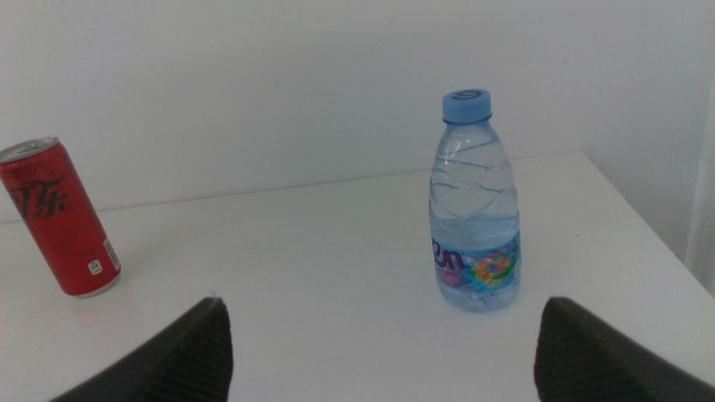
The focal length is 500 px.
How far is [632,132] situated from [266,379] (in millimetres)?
494

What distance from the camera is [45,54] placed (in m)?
0.592

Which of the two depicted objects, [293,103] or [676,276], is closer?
[676,276]

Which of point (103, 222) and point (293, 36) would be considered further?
point (103, 222)

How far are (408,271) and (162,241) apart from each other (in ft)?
0.919

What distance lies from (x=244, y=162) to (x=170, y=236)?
0.447 feet

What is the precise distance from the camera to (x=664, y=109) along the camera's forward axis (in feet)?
1.885

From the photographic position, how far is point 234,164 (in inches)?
25.45

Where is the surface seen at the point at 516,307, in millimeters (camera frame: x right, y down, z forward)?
(119, 80, 379)

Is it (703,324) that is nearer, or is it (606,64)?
(703,324)

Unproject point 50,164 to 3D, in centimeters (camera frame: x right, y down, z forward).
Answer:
(-26.6, -3.1, 44.0)

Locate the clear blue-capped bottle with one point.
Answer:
(473, 212)

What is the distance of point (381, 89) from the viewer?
1.923ft

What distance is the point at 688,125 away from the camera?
1.905ft

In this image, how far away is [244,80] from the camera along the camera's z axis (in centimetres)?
59.1

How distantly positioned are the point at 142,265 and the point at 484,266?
0.349 m

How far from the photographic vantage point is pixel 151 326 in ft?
1.396

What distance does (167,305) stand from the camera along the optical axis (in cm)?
45.0
